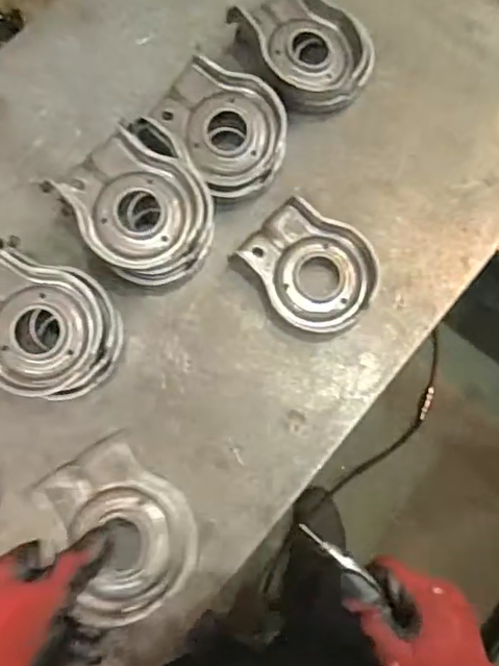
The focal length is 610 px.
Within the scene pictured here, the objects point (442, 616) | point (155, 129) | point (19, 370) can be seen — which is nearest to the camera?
point (442, 616)

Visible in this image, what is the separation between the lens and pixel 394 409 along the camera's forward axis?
128.4cm

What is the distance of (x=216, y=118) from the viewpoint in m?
0.57

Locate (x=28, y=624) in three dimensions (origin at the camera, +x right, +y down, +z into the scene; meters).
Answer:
(-0.137, 0.182, 0.383)

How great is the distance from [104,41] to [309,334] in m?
0.35

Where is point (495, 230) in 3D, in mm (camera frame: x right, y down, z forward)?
(230, -95, 571)

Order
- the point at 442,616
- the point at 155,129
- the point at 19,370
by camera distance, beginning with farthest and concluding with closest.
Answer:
the point at 155,129
the point at 19,370
the point at 442,616

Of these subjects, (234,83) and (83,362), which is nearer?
(83,362)

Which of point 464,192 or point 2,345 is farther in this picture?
point 464,192

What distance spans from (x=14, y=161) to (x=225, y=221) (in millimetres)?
213

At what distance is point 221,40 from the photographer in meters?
0.61

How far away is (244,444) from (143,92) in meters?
0.35

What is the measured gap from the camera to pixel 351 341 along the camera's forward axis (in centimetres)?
55.2

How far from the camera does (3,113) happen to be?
0.60 metres

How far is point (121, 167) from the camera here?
1.836 feet

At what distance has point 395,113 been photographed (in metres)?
0.60

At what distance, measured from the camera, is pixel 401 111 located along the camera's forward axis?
1.981 ft

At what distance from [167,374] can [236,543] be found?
157mm

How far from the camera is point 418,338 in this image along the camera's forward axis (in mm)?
554

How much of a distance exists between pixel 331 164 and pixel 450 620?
0.41 metres

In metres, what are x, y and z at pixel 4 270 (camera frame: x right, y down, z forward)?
(-0.209, -0.053, 0.529)

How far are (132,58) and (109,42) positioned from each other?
0.03 metres

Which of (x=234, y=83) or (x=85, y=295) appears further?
(x=234, y=83)
